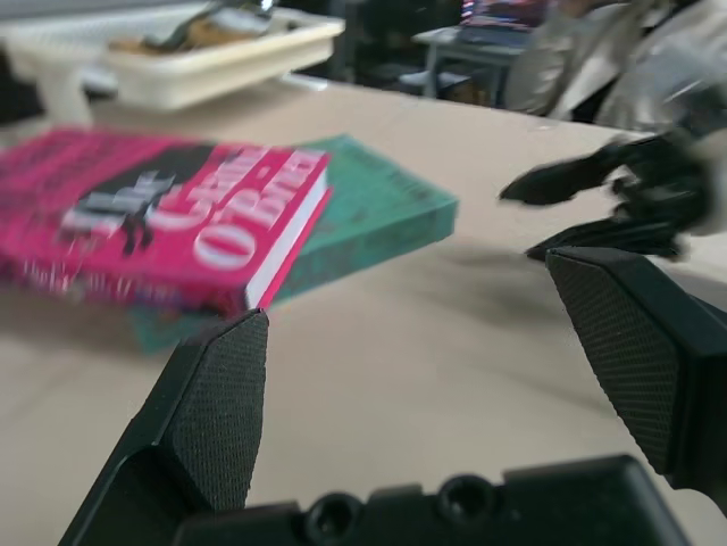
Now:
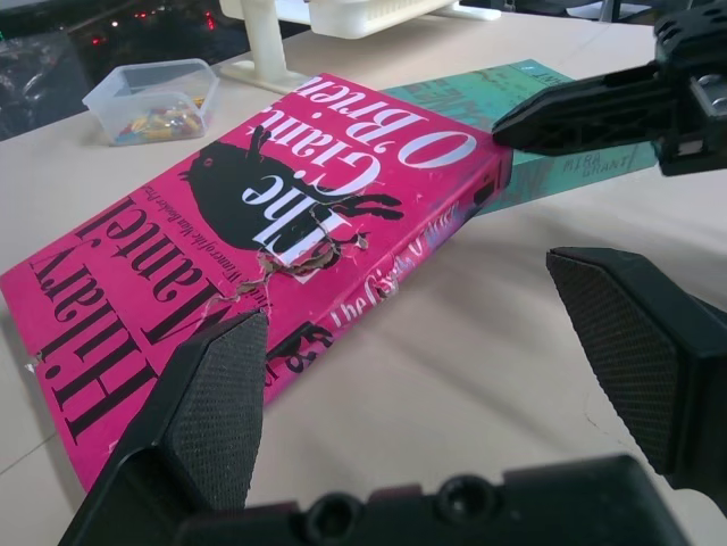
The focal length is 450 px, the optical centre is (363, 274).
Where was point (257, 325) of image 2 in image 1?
on the gripper
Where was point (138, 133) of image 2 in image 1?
out of view
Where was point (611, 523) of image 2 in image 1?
on the gripper
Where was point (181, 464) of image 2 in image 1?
on the gripper
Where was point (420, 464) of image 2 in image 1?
out of view
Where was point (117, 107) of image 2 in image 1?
out of view
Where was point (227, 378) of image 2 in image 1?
on the gripper
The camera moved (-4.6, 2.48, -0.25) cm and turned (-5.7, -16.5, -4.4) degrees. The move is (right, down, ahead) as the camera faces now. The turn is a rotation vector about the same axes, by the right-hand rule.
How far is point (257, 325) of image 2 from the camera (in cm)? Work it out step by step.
Match in image 1: it moves with the camera, so can't triangulate
Depth: about 10.1 cm
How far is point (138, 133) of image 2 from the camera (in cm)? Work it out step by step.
Match in image 1: out of view, so can't triangulate
Depth: about 44.7 cm
